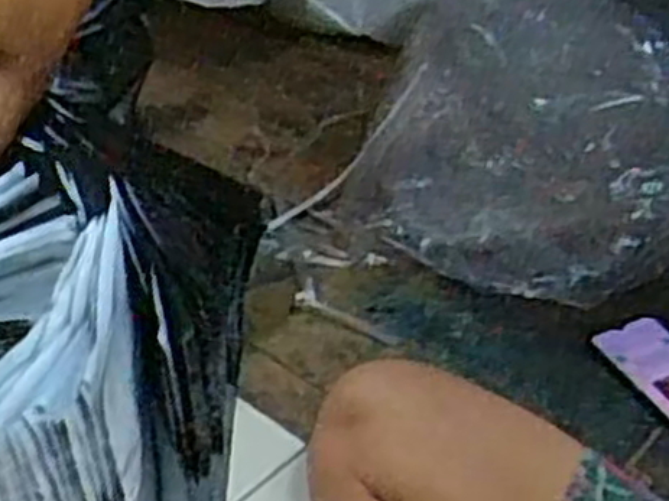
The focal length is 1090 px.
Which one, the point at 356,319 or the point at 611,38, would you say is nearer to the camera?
the point at 356,319

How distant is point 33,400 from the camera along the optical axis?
0.668 feet

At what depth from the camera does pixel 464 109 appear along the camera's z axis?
102.5cm

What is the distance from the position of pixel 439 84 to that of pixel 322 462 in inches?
18.31

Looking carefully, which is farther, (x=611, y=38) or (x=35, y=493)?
(x=611, y=38)

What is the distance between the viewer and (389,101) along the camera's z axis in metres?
1.05

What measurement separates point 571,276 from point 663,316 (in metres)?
0.09

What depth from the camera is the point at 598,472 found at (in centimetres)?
65.6

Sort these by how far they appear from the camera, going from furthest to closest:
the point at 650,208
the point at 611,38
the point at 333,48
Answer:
the point at 333,48
the point at 611,38
the point at 650,208

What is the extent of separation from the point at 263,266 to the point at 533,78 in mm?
318

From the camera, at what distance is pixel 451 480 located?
0.66 meters

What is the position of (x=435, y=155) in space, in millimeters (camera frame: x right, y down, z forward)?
(92, -87, 1001)

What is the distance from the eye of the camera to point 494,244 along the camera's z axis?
3.221ft

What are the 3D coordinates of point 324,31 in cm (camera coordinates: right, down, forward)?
(-1.2, -25.5, 126.8)

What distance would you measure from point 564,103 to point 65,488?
87.3cm

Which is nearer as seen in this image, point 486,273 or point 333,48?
point 486,273

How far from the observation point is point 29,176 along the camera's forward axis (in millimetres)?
262

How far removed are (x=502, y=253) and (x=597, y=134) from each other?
5.54 inches

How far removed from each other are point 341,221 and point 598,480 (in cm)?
41.8

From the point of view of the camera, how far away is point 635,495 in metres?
0.65

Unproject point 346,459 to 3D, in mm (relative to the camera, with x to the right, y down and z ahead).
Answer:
(7, 133, 688)

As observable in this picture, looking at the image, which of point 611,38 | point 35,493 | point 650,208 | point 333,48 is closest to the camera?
point 35,493

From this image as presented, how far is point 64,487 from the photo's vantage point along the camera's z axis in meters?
0.22
